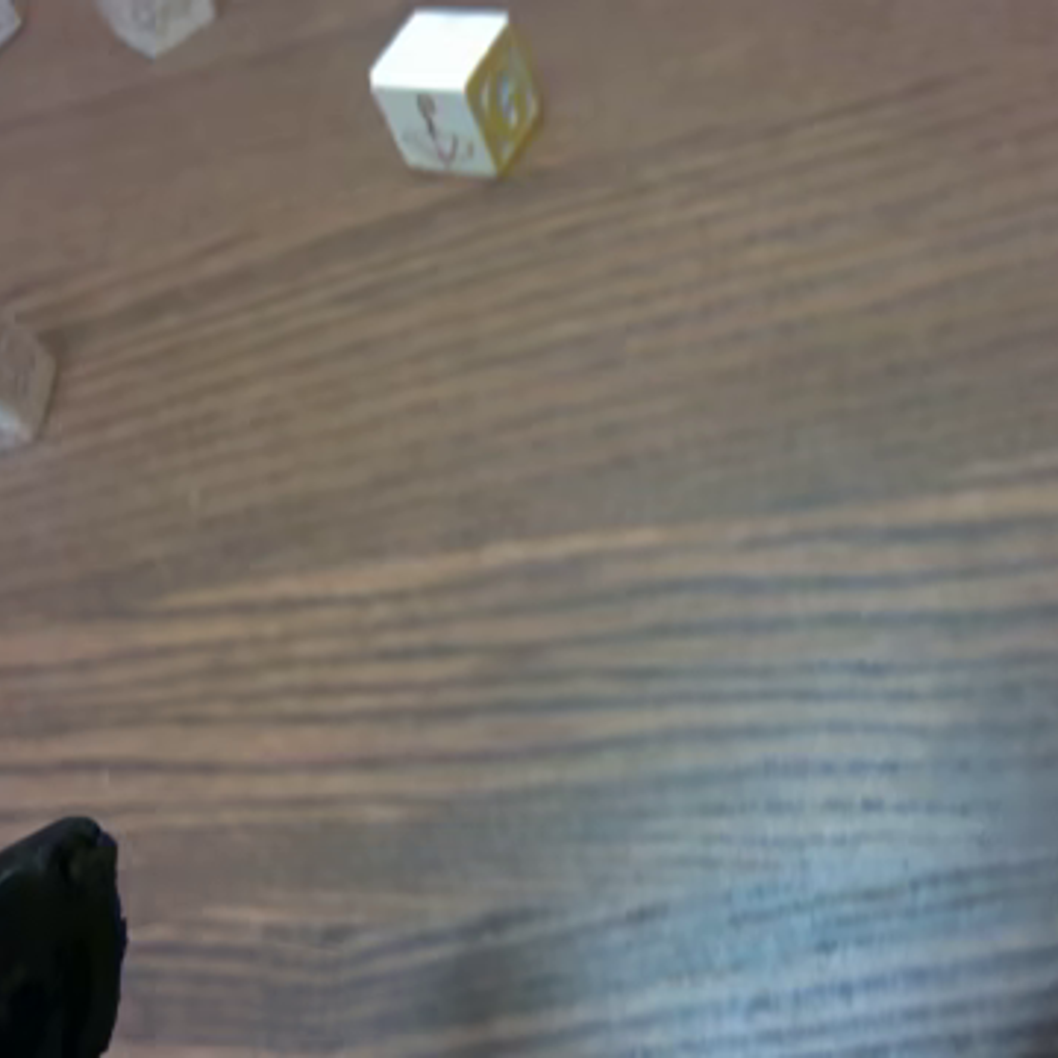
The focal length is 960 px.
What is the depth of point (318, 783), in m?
0.180
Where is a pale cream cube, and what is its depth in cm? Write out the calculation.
Pixel: (454, 74)
Edges: (374, 92), (536, 92)
Size in the image = 536 - 374 = 162 px
Real size: about 4.3 cm
Depth = focal length * real size / size in the image = 960 * 4.3 / 162 = 25.5 cm
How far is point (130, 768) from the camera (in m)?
0.191
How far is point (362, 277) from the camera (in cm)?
25.2
